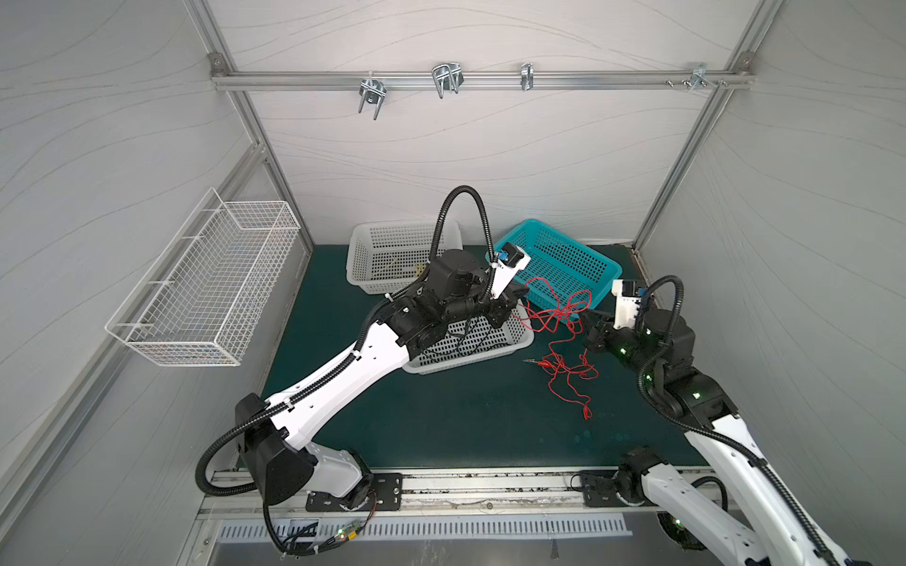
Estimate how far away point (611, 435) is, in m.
0.832
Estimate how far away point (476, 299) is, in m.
0.568
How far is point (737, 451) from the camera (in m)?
0.450
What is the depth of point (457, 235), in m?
1.140
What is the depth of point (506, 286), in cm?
58.1
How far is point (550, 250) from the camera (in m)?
1.189
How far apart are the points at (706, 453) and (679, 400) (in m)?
0.077
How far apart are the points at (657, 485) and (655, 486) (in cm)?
0.4
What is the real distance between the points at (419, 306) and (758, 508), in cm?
51.3
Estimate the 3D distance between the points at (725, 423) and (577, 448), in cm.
41.5
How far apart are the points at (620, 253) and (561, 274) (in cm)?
26.8
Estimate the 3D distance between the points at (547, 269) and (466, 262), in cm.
72.2
